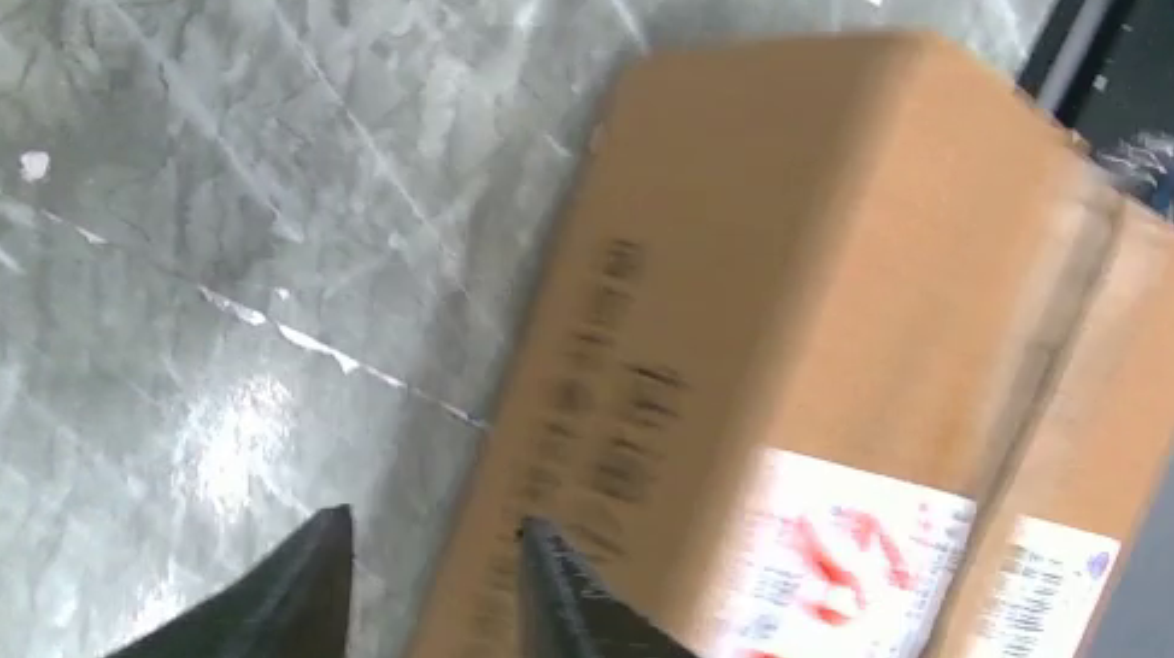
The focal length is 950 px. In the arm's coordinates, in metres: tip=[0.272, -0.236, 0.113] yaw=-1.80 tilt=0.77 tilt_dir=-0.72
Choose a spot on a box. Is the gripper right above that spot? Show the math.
Box: pixel (830, 242)
Where the gripper would land: (286, 411)
Gap right in the picture ≈ 0.082 m
Gap up in the picture ≈ 0.046 m
Picture right, in the arm's axes = (cos(yaw), sin(yaw)) = (cos(-1.80), sin(-1.80)) = (-0.227, -0.974)
Picture up, in the arm's axes = (-sin(yaw), cos(yaw)) = (0.974, -0.227)
Move = gap right × picture right + gap up × picture up = 0.082 × (-0.227, -0.974) + 0.046 × (0.974, -0.227) = (0.026, -0.090) m
New position = tip + move = (0.272, -0.236) + (0.026, -0.090) = (0.298, -0.326) m
Distance to move = √(0.026² + (-0.090)²) = 0.094 m
Lined up (within 0.02 m)? 0.094 ≥ 0.02, so no
